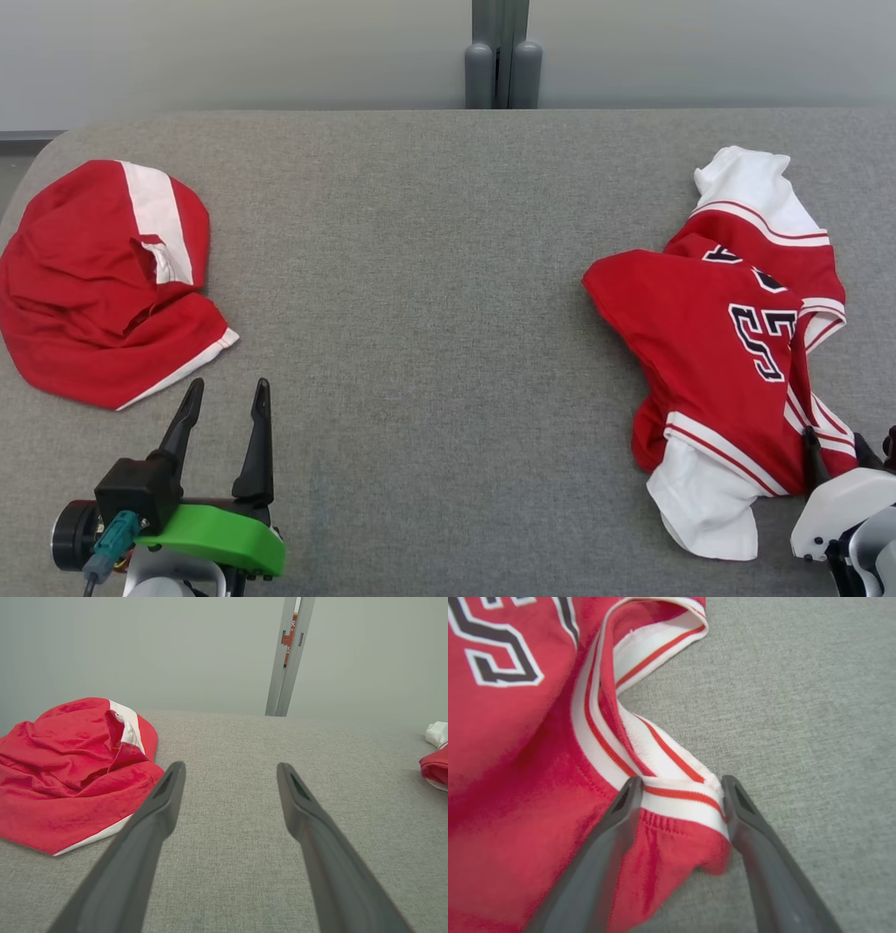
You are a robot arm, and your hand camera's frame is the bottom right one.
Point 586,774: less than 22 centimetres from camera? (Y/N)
Y

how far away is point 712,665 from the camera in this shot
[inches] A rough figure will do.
The camera is 5 inches from point 712,665.

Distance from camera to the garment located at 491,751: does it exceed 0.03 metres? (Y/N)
Y

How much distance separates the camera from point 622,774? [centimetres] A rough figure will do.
It's 10 centimetres away.

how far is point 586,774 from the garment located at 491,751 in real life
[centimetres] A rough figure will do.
It comes to 4 centimetres.

